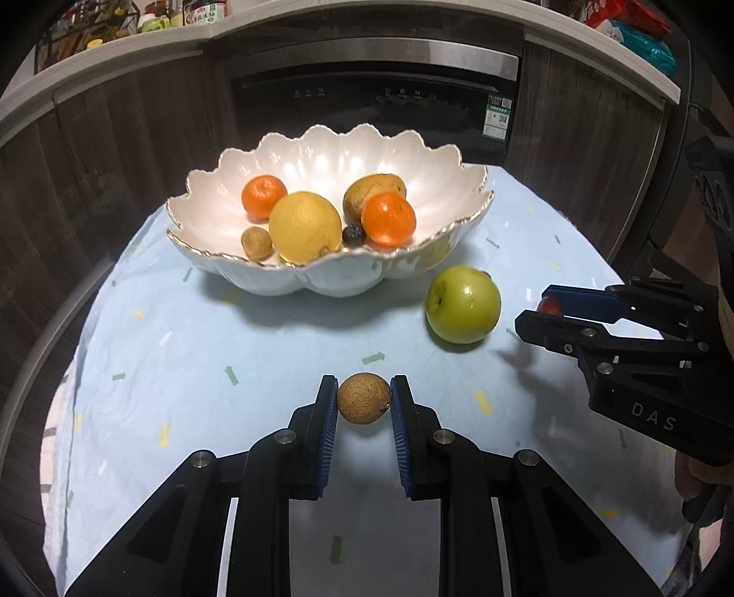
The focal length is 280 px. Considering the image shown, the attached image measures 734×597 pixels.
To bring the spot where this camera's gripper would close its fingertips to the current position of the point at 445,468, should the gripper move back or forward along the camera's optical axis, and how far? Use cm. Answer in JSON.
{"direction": "back", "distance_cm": 6.4}

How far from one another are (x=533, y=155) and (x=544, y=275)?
1.119 ft

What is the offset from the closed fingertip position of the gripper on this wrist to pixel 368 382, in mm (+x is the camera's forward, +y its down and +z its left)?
(-20, -6, -2)

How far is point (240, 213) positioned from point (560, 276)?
326mm

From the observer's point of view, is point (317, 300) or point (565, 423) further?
point (317, 300)

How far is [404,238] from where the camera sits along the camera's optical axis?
21.8cm

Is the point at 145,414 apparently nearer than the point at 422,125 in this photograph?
Yes

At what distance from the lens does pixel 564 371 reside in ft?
0.515

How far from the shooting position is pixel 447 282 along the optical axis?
160mm

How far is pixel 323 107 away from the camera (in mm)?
450

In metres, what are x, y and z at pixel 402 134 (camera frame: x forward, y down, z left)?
(0.292, -0.215, -0.047)

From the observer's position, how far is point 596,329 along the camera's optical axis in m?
0.096

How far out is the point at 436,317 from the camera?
16.5 centimetres

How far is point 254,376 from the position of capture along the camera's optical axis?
0.527 feet

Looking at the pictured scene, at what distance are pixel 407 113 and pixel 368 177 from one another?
0.301m

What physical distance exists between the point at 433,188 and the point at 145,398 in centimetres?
31.9

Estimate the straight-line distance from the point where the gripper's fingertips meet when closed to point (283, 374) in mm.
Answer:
58

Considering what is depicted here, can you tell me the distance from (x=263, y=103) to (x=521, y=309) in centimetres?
62.7

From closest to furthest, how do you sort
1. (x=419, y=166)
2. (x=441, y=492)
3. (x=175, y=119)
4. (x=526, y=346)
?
(x=441, y=492), (x=526, y=346), (x=419, y=166), (x=175, y=119)

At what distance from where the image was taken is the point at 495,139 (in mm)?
402

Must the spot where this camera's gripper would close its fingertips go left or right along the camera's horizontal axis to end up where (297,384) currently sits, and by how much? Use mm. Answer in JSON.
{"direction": "left", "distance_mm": 39}

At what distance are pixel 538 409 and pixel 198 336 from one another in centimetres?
23.3

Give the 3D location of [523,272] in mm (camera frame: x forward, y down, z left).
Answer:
(224, -36, -144)

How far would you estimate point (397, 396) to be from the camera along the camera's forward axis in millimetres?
102

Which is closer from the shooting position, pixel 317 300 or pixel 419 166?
pixel 317 300

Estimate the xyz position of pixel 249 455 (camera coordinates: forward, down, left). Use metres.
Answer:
(0.066, 0.039, 0.031)

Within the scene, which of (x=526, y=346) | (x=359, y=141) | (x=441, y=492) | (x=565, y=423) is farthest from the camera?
(x=359, y=141)
